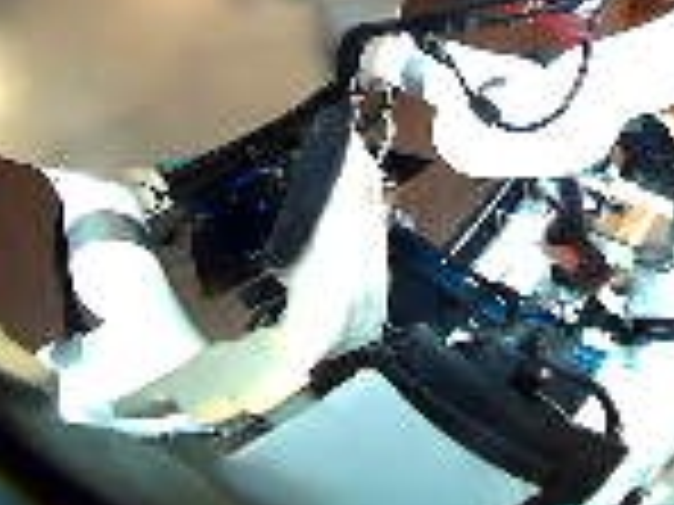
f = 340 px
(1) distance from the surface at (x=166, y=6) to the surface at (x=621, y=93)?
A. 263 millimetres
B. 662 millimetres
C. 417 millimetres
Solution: C
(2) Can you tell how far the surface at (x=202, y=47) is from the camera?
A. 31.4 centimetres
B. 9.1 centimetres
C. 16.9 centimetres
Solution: A
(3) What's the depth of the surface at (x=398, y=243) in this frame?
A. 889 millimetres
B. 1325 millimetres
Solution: A
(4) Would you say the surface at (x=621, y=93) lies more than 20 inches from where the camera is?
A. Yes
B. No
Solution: B
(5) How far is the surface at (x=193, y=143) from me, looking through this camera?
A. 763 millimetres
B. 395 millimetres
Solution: B
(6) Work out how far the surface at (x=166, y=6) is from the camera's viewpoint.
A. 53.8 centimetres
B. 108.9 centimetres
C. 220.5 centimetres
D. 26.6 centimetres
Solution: D
